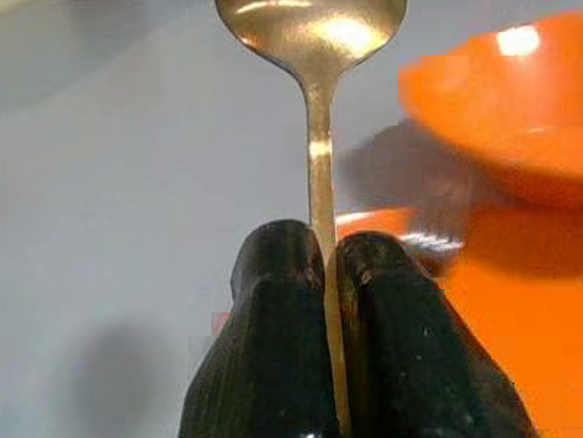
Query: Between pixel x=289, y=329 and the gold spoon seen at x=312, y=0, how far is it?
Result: approx. 81 millimetres
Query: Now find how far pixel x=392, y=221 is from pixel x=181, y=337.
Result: approx. 114 millimetres
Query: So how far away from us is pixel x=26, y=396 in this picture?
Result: approx. 244 millimetres
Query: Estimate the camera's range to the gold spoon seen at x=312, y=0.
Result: approx. 123 millimetres
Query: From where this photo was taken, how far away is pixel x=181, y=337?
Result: approx. 262 millimetres
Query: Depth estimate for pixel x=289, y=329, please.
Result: approx. 66 millimetres
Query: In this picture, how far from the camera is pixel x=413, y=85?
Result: approx. 321 millimetres
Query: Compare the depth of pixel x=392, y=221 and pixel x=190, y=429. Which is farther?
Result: pixel x=392, y=221
